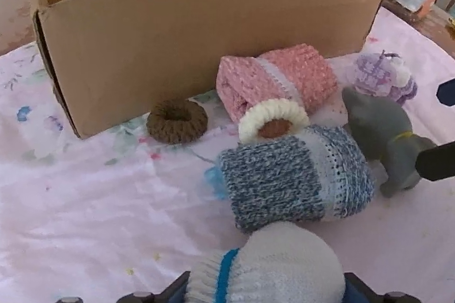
- If the blue knitted pouch near x=314, y=173 were picked up and set down at the cardboard box near x=124, y=41, which way would it have moved across the image: left or right?
- left
- Would you say the blue knitted pouch near x=314, y=173 is wider than 0.098 meters? Write 1 for yes and 0 for no.
- 0
- Consider the pink knitted pouch near x=296, y=73. Is the cardboard box near x=124, y=41 to its right or its left in the image?
- left
- Where is the cardboard box near x=124, y=41 vertically in the frame compared to the blue knitted pouch near x=314, y=173, up or down?
- up
- which way does the pink knitted pouch near x=296, y=73 move in the image to get to the blue knitted pouch near x=314, y=173, up or down?
- down
